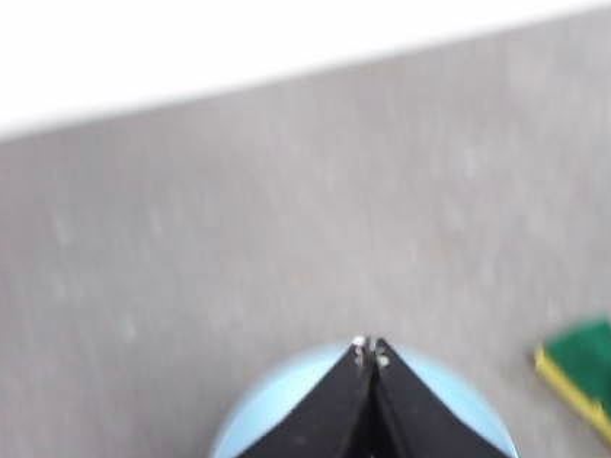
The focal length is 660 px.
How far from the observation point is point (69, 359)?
1.693 ft

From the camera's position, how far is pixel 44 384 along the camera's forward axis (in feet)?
1.639

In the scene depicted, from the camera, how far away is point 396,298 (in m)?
0.555

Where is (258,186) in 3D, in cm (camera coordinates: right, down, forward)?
(-4.7, -4.3, 67.2)

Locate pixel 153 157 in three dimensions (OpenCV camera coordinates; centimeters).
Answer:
(-15.7, -7.4, 70.8)

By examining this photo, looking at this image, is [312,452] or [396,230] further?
[396,230]

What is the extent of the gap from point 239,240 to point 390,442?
523mm

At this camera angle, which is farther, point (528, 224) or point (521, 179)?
point (521, 179)

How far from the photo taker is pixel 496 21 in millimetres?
914

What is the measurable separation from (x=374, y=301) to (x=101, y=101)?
15.90 inches

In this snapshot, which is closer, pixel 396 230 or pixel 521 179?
pixel 396 230

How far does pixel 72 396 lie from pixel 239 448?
0.135 metres

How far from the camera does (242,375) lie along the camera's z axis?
0.500m

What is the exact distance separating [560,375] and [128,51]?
549 mm

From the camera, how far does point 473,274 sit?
1.887 feet

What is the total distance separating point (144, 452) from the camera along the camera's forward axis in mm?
457

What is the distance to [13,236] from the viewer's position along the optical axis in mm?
621

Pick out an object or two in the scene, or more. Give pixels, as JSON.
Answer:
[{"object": "plate", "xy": [461, 407]}]
